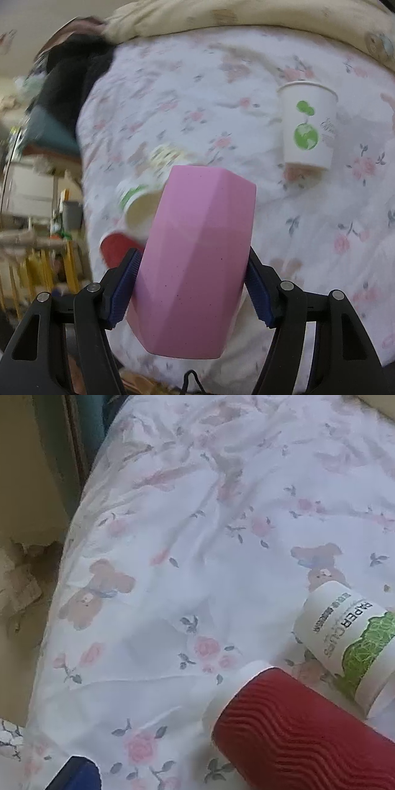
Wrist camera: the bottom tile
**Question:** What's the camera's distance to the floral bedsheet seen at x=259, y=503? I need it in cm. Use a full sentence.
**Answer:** The range from the camera to the floral bedsheet seen at x=259, y=503 is 38 centimeters.

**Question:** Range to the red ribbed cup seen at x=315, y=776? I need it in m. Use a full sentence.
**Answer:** Seen from the camera, the red ribbed cup seen at x=315, y=776 lies at a depth of 0.16 meters.

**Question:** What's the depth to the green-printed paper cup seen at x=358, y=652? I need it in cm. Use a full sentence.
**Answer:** The green-printed paper cup seen at x=358, y=652 is at a depth of 22 centimeters.

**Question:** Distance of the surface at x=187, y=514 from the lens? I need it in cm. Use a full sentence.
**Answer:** The camera sees the surface at x=187, y=514 at a depth of 36 centimeters.

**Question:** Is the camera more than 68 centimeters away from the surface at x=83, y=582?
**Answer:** no

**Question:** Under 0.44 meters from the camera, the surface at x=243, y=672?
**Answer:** yes

